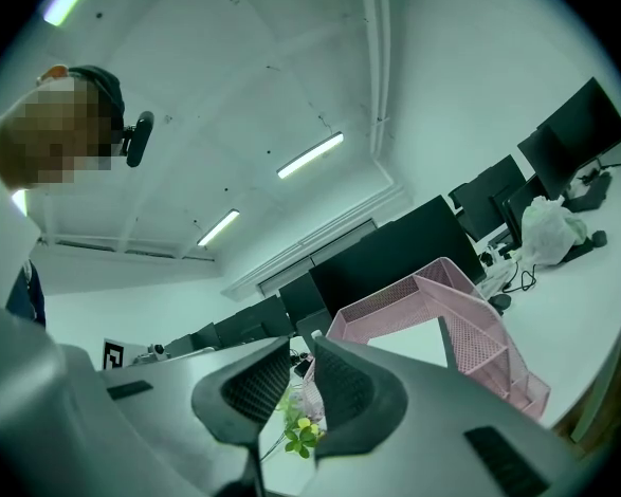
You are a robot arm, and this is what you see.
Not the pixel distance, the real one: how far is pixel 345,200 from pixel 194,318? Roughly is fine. I'd say 4.0 meters.
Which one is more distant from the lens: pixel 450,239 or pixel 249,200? pixel 249,200
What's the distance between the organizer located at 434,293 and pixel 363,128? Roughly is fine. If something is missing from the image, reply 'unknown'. Approximately 3.6 meters.
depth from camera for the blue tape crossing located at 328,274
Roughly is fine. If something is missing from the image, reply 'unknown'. unknown
